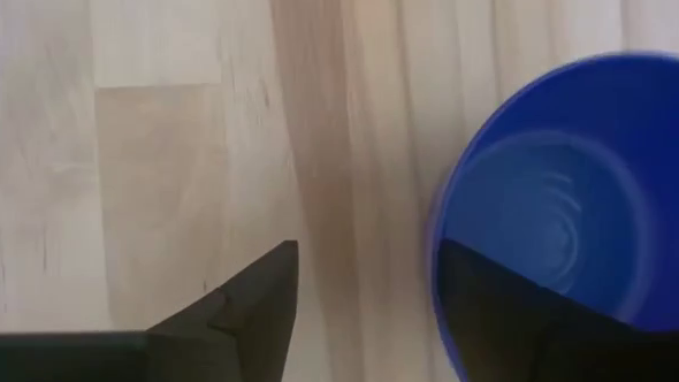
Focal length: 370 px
Can you tell me which is farther away, point (480, 18) or point (551, 306)?
Point (480, 18).
Give an estimate of the distance between point (491, 326) and the blue bowl at (551, 206).
3.2 inches.
From this vantage point, how far off is the blue bowl at (551, 206)?
5.5 inches.
Are the camera and point (355, 81) separated by more than 3 inches? Return a boolean.
True
